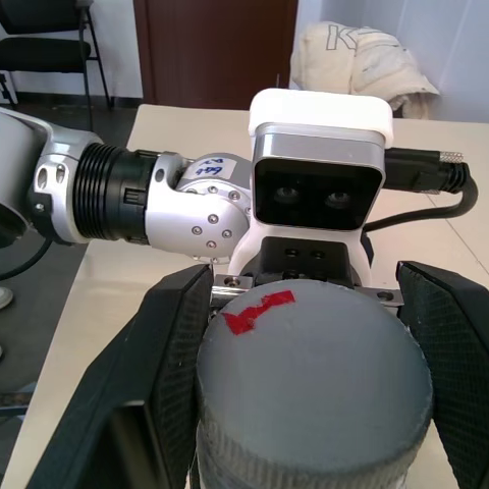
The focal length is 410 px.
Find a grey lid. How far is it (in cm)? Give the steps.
Pixel: (319, 391)
Edge pixels: (199, 378), (429, 378)
Size in pixels = 429 - 199 = 230 px
True size ≈ 4.4 cm
Distance from the camera = focal length * true size / size in pixels = 410 * 4.4 / 230 = 7.8 cm
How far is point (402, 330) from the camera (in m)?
0.086
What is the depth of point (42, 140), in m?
0.220
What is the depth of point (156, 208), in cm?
20.9
